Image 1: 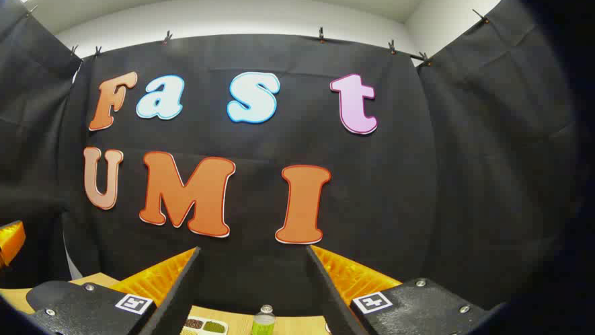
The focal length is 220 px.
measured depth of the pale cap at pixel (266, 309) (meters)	0.443
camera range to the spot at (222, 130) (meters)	0.697
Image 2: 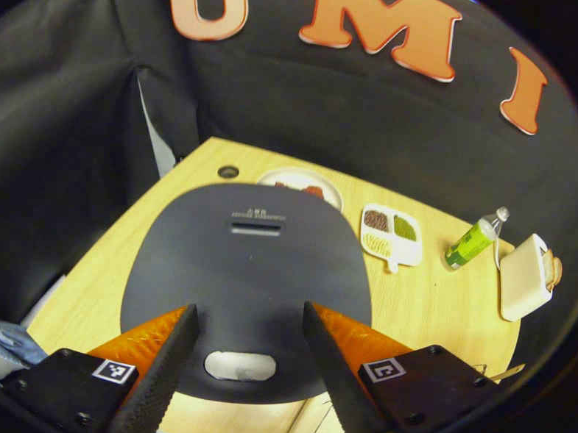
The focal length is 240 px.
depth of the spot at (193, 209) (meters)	0.237
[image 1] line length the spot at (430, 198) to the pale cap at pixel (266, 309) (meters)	0.723
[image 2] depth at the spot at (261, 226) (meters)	0.237
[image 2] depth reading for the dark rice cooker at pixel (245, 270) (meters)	0.200
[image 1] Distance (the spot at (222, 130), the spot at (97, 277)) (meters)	0.965
